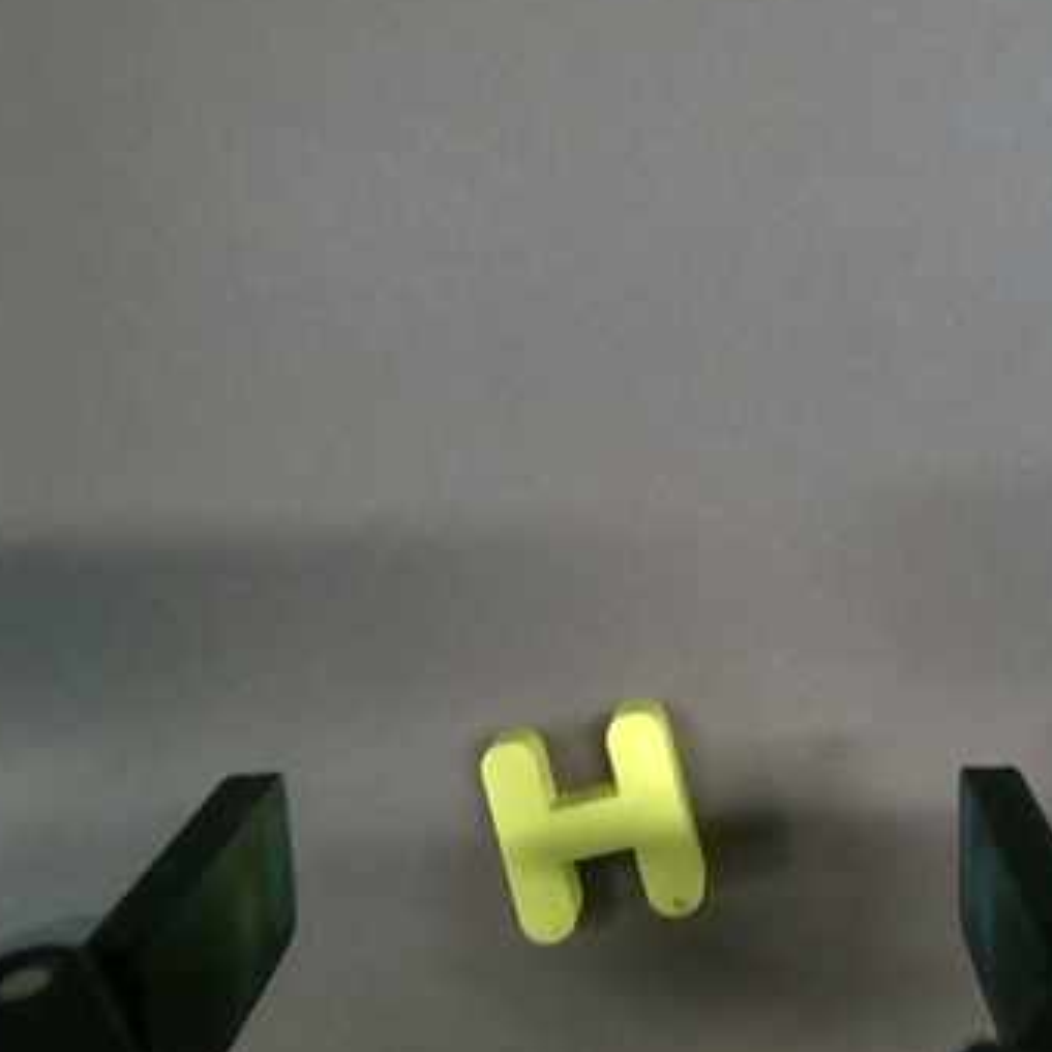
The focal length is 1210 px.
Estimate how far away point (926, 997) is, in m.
0.19
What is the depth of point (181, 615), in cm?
20.1
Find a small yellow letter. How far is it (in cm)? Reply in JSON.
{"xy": [550, 830], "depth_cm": 18.6}
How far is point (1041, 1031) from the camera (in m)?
0.09
